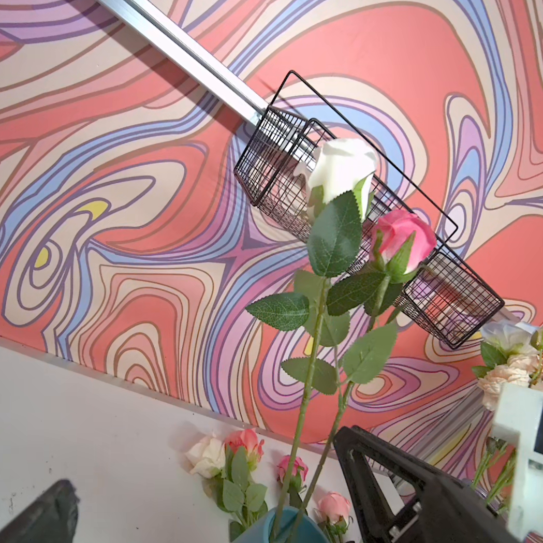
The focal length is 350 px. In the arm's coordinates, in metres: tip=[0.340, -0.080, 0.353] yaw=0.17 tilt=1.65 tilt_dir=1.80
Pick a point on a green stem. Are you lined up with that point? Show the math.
Green stem: pixel (323, 290)
Going straight down, the gripper lands: below the picture
Error right in the picture ≈ 0.050 m
Error up in the picture ≈ 0.172 m
Picture right, in the arm's axes = (cos(yaw), sin(yaw)) = (cos(0.17), sin(0.17)) = (0.986, 0.169)
Picture up, in the arm's axes = (-sin(yaw), cos(yaw)) = (-0.169, 0.986)
Move = error right × picture right + error up × picture up = 0.050 × (0.986, 0.169) + 0.172 × (-0.169, 0.986) = (0.020, 0.178) m
Goal = tip + move = (0.340, -0.080) + (0.020, 0.178) = (0.360, 0.098) m
Distance to move = √(0.020² + 0.178²) = 0.179 m
Lined up (within 0.02 m)? 0.179 ≥ 0.02, so no
